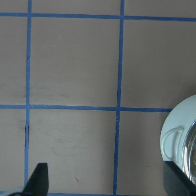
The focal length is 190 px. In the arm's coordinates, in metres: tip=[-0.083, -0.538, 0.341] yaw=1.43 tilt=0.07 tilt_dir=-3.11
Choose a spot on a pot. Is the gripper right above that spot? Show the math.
Pot: pixel (178, 134)
Spot straight below the gripper: (95, 115)
Gap right in the picture ≈ 0.167 m
Gap up in the picture ≈ -0.027 m
Picture right, in the arm's axes = (cos(yaw), sin(yaw)) = (cos(1.43), sin(1.43)) = (0.140, 0.990)
Picture up, in the arm's axes = (-sin(yaw), cos(yaw)) = (-0.990, 0.140)
Move = gap right × picture right + gap up × picture up = 0.167 × (0.140, 0.990) + (-0.027) × (-0.990, 0.140) = (0.050, 0.162) m
Goal = tip + move = (-0.083, -0.538) + (0.050, 0.162) = (-0.033, -0.376) m
Distance to move = √(0.050² + 0.162²) = 0.170 m
Lined up (within 0.02 m)? 0.170 ≥ 0.02, so no
